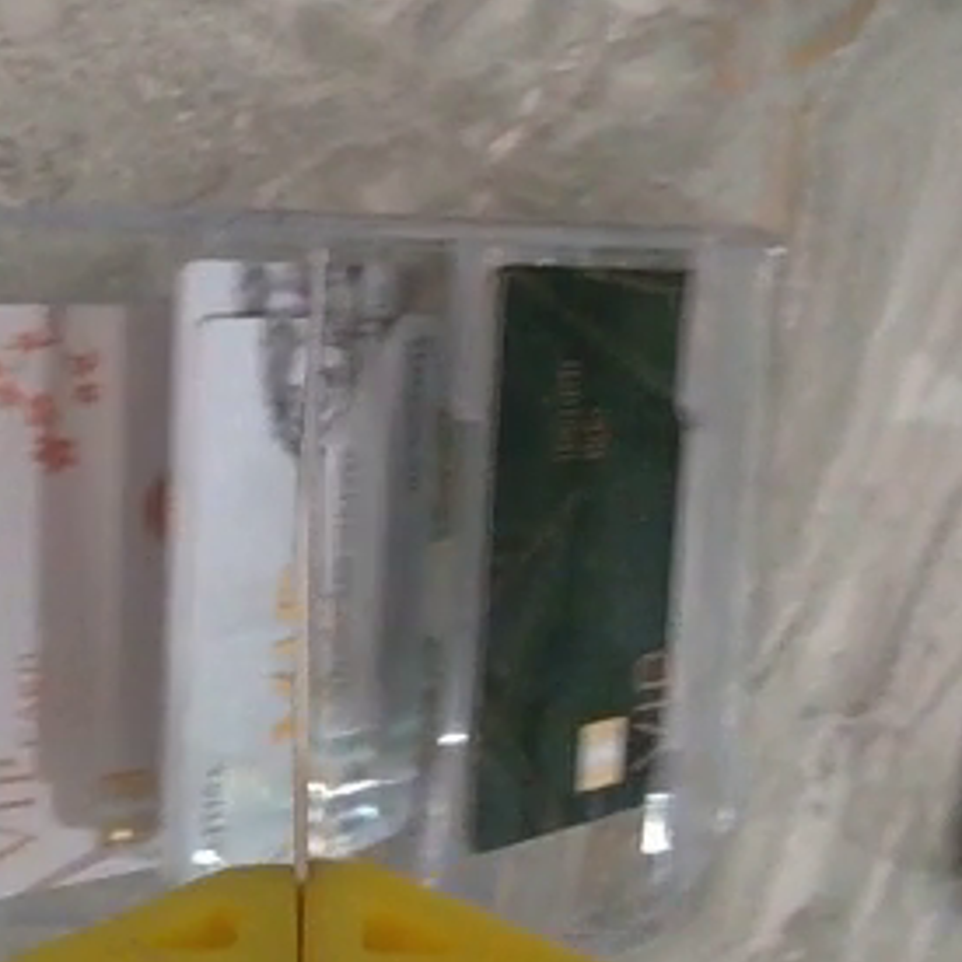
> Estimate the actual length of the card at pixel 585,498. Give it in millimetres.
It's about 85 millimetres long.
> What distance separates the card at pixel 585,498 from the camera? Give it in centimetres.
Looks like 20.3 centimetres.
